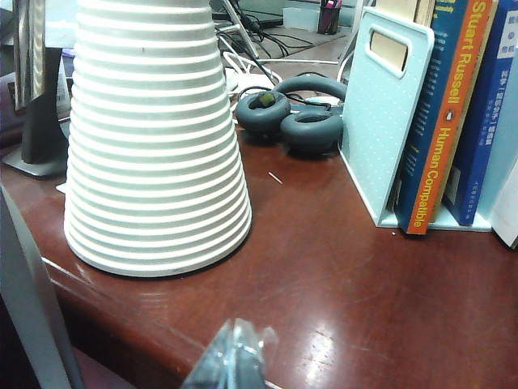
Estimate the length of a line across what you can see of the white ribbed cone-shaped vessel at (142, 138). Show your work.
Actual size ≈ 12.4 cm
Edges: (69, 138), (236, 138)
Size in the image = 236 − 69 = 167 px
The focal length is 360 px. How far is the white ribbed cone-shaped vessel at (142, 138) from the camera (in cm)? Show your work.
Distance = focal length × actual size / size in the image = 360 × 12.4 / 167 = 26.7 cm
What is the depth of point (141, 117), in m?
0.241
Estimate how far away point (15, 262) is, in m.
0.174
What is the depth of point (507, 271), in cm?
33.0
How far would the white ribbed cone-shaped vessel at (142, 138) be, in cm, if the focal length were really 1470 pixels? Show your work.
Distance = focal length × actual size / size in the image = 1470 × 12.4 / 167 = 109.1 cm
